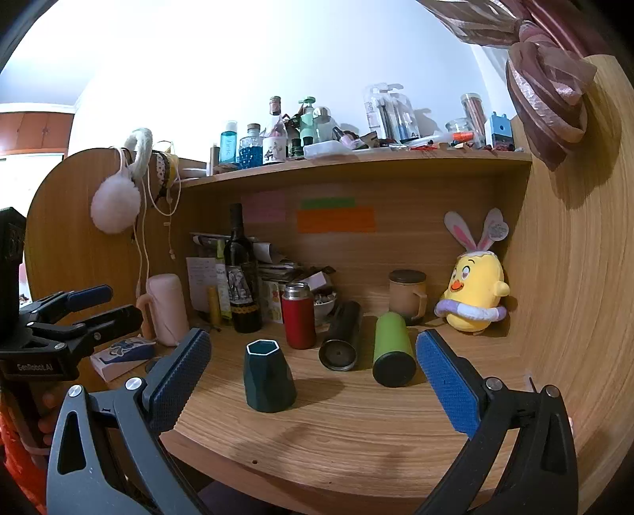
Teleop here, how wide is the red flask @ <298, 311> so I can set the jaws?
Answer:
around 58 mm
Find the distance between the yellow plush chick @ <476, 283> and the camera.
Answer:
around 405 mm
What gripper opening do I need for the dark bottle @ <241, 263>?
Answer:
around 68 mm
